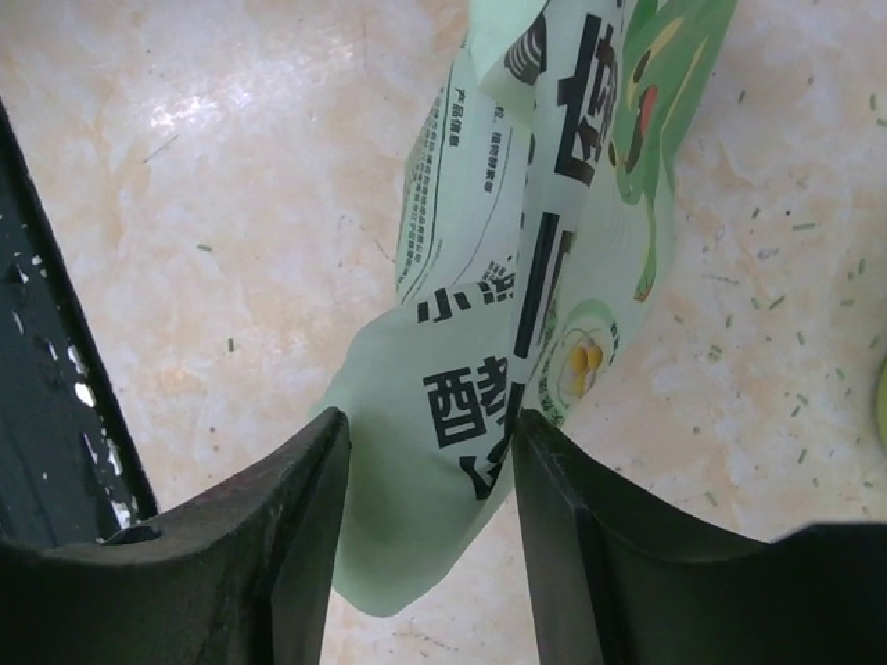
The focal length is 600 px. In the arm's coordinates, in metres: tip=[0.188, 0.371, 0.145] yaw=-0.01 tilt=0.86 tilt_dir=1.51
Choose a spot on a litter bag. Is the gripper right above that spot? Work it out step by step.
Litter bag: at (537, 222)
Going straight down, the gripper lands at: (433, 419)
Offset right in the image ~ 0.020 m
Offset up in the image ~ 0.043 m
Image right, in the arm's axes = (cos(yaw), sin(yaw)) = (cos(-0.01), sin(-0.01)) = (1.000, -0.010)
Image up, in the arm's axes = (-sin(yaw), cos(yaw)) = (0.010, 1.000)
Move = offset right * image right + offset up * image up = 0.020 * (1.000, -0.010) + 0.043 * (0.010, 1.000) = (0.020, 0.043) m
Goal = tip + move = (0.188, 0.371) + (0.020, 0.043) = (0.208, 0.414) m
Distance to move = sqrt(0.020**2 + 0.043**2) = 0.047 m
Lined up (within 0.02 m)? 0.047 >= 0.02, so no
